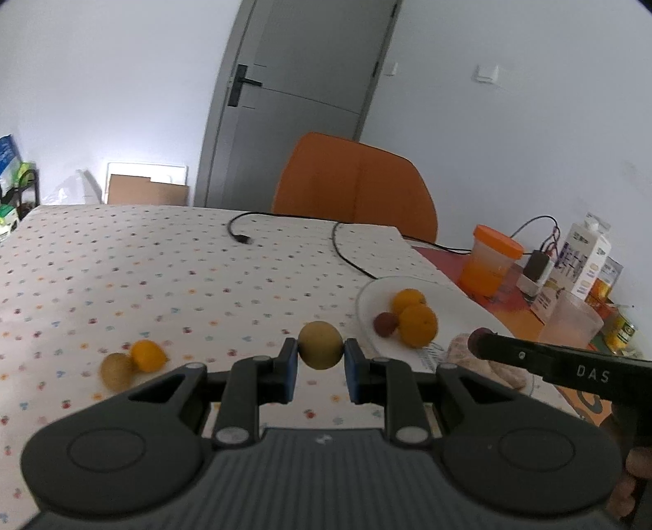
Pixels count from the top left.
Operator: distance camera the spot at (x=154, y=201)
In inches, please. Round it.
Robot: approx. 55 in
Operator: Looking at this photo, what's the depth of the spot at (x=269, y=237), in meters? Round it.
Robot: approx. 0.44 m
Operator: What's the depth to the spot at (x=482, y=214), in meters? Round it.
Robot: approx. 0.99 m
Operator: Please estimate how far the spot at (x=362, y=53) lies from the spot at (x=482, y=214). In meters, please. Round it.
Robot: approx. 1.19 m
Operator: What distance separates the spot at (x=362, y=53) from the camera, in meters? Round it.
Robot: approx. 1.46 m
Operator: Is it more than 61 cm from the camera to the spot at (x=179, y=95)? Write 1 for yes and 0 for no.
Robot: 1
